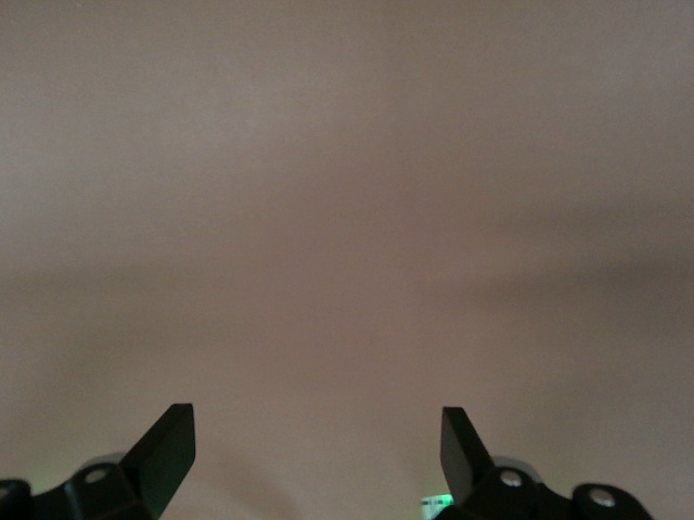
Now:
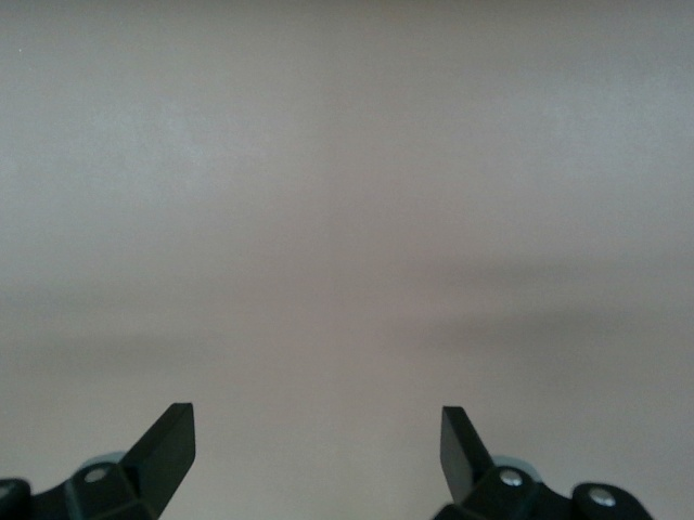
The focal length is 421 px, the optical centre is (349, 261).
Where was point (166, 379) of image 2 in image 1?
[250, 321]
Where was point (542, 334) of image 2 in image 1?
[644, 252]
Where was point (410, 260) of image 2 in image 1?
[489, 181]
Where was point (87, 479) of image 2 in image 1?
on the gripper
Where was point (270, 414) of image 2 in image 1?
[352, 350]
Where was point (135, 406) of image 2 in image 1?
[224, 347]
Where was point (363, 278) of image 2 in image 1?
[439, 206]
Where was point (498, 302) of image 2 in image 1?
[590, 221]
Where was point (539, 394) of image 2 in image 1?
[640, 319]
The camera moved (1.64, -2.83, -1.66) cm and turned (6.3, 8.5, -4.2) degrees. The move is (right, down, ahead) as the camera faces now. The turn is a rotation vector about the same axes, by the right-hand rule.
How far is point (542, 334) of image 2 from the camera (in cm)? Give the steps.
Match in image 1: (644, 252)
Lens distortion: small
With the camera's turn undone = (644, 252) rotated by (-6.3, -8.5, 4.2) degrees = (559, 315)
Disparity in y = 315 - 334 = -19 px
Pixels from centre = 315 - 261 = 54 px
Depth = (focal length × move down - pixels from centre × move ahead) / disparity = (421 × (-2.83) - 54 × (-1.66)) / (-19) = (-1191.43 - (-89.64)) / (-19) = -1101.79 / (-19) = 58.0 cm
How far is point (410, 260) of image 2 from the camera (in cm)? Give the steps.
Match in image 1: (489, 181)
Lens distortion: small
With the camera's turn undone = (489, 181) rotated by (-6.3, -8.5, 4.2) degrees = (425, 238)
Disparity in y = 238 - 260 = -22 px
Pixels from centre = 238 - 261 = -23 px
Depth = (focal length × move down - pixels from centre × move ahead) / disparity = (421 × (-2.83) - (-23) × (-1.66)) / (-22) = (-1191.43 - 38.18) / (-22) = -1229.61 / (-22) = 55.9 cm
